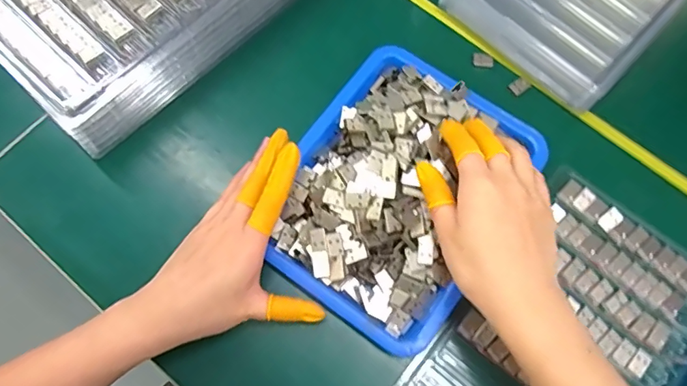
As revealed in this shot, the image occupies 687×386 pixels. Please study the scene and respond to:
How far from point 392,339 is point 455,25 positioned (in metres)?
0.299

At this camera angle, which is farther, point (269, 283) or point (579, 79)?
point (579, 79)

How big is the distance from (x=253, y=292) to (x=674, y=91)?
0.518 m

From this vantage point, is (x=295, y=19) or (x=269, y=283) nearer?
(x=269, y=283)

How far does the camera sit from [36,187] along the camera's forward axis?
434mm

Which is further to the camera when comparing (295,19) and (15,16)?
(295,19)

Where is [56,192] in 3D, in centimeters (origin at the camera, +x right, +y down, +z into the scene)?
(-26.1, -0.1, 44.0)

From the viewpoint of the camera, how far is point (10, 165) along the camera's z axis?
427mm

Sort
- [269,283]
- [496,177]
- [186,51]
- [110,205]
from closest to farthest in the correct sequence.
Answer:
[496,177] → [269,283] → [186,51] → [110,205]

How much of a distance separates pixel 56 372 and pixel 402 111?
314mm

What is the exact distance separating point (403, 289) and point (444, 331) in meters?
0.046

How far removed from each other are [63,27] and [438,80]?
306 millimetres

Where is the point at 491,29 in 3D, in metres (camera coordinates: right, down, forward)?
(0.137, -0.152, 0.450)

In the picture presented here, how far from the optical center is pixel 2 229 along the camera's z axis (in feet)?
4.981

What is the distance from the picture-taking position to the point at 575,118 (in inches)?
17.28

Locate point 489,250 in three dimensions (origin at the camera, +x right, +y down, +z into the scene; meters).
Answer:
(0.092, 0.036, 0.305)

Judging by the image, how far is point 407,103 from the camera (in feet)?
1.317

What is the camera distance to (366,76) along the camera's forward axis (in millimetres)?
421

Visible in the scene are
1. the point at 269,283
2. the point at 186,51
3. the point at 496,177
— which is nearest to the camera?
the point at 496,177

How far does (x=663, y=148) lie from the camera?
55.1 centimetres

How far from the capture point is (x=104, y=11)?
1.273 ft

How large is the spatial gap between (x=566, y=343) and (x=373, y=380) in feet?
0.523

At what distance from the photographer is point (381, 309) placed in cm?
37.9
